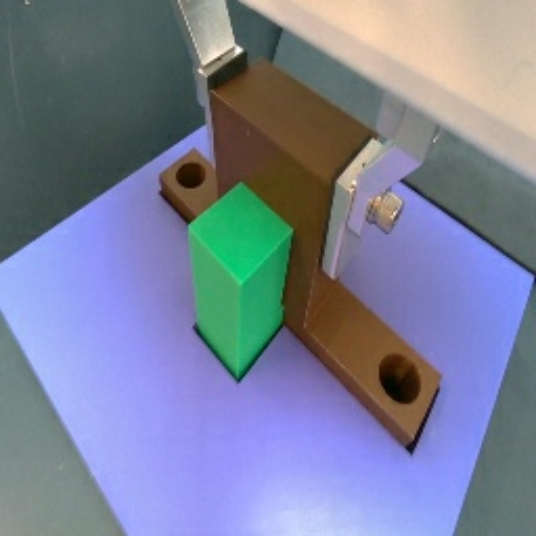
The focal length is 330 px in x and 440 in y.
the green block located at column 243, row 283 camera range: 119 mm.
the green block located at column 243, row 283 width across: 40 mm.
